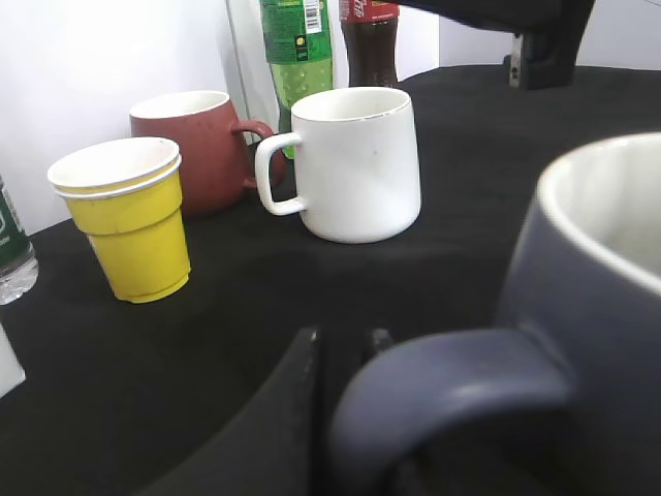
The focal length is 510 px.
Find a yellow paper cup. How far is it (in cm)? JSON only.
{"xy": [125, 217], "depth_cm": 27.6}
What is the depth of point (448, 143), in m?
0.49
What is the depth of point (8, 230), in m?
0.31
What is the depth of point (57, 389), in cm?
24.6
